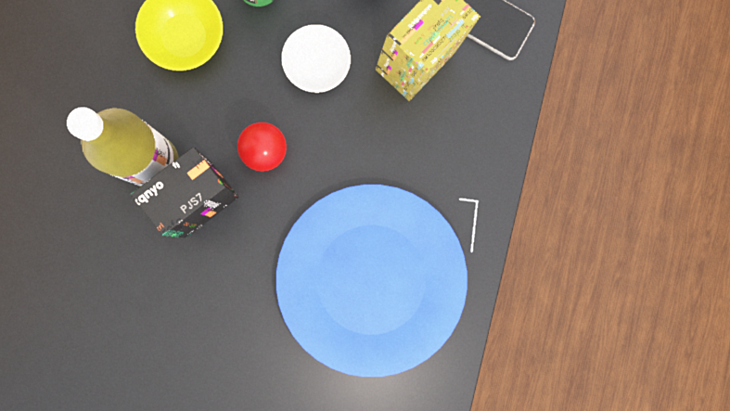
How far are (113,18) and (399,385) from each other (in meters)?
0.661

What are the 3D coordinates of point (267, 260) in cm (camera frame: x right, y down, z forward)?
(-13.8, 7.7, 100.1)

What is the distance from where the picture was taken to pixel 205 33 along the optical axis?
101.1 cm

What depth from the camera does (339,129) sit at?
102.0 centimetres

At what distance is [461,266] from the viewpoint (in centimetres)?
100.3

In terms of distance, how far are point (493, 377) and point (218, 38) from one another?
1.251 metres

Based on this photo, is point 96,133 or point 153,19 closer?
point 96,133

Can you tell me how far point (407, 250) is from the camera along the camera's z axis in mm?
1012

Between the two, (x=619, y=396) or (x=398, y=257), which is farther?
(x=619, y=396)

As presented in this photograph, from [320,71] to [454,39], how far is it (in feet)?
0.747

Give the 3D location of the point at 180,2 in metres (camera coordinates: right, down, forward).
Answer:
(-0.261, -0.287, 1.001)

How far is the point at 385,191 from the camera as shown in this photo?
1003 millimetres

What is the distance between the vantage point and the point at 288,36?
102.4cm

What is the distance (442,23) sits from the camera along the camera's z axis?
873 millimetres

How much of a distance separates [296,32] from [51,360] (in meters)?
0.567

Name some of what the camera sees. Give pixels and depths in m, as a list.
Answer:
- bowl (179, 28): 1.009 m
- box (185, 195): 0.843 m
- phone (495, 19): 1.040 m

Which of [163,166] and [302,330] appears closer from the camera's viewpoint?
[163,166]

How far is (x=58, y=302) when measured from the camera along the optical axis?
97.6cm
